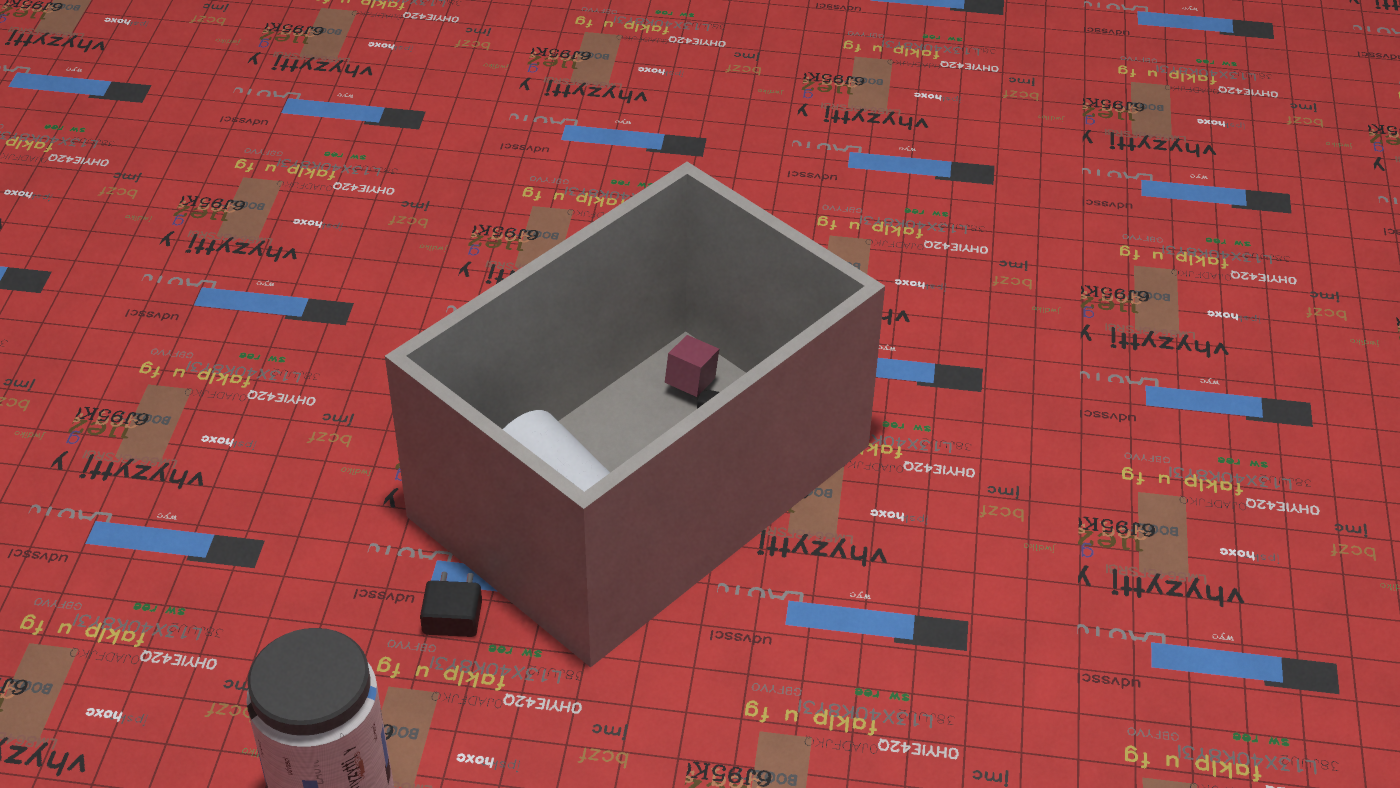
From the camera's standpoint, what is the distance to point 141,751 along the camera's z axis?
139.0 centimetres

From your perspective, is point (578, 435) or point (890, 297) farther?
point (890, 297)

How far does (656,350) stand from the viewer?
1.661 metres

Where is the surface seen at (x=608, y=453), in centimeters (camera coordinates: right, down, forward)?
(-7.1, 4.6, 158.4)

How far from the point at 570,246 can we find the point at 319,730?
42.7 centimetres

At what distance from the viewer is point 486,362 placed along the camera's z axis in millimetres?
1494

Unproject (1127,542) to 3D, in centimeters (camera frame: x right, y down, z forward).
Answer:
(32.0, 11.1, 153.1)

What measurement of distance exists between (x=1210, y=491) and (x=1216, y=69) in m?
0.546

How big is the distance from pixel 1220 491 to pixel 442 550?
0.594m

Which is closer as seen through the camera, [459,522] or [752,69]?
[459,522]

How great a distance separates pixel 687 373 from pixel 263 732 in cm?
48.6

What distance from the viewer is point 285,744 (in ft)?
4.102

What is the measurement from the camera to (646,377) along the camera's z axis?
5.388 ft

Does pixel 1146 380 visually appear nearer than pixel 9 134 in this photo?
Yes

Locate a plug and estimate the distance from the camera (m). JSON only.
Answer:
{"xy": [451, 607], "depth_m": 1.450}

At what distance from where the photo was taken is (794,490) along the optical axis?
1.539m

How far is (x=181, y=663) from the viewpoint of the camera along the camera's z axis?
144.2 cm

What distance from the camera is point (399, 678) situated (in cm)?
143.5
